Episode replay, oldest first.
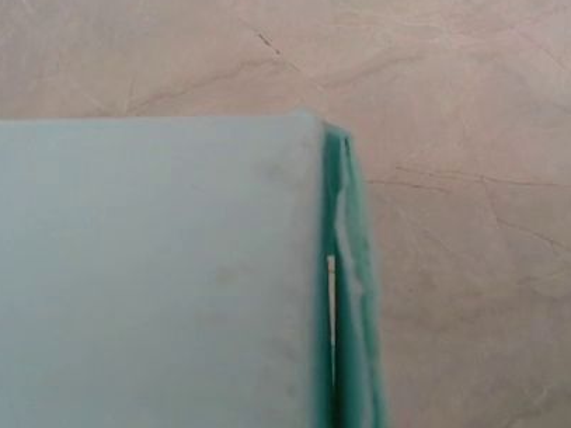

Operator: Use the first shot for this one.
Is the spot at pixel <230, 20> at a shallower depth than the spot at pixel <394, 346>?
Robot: No
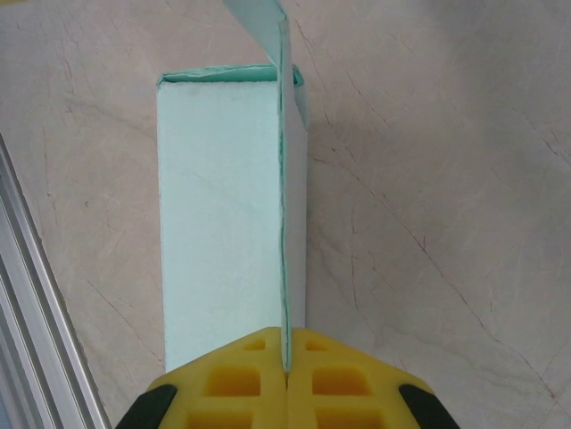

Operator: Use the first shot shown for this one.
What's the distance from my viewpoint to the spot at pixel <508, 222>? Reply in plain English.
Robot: Roughly 17.2 centimeters.
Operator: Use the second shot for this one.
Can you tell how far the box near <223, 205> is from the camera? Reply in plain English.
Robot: I'd say 10.3 centimeters.
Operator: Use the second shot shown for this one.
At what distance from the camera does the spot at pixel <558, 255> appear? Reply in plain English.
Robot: 17.6 centimeters from the camera.
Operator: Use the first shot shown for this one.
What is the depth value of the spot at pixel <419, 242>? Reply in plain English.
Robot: Around 17.6 centimeters.
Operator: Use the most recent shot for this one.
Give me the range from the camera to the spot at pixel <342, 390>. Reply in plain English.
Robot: Its depth is about 7.2 centimeters.
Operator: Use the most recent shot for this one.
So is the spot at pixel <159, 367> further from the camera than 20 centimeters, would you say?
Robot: Yes
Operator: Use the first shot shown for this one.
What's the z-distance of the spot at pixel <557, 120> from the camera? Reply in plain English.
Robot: It's about 19.0 centimeters away.
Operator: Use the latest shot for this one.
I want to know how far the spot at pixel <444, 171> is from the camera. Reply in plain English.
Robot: About 19.1 centimeters from the camera.
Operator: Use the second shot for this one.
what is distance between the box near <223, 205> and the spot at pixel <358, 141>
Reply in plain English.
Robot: That's roughly 12.5 centimeters.
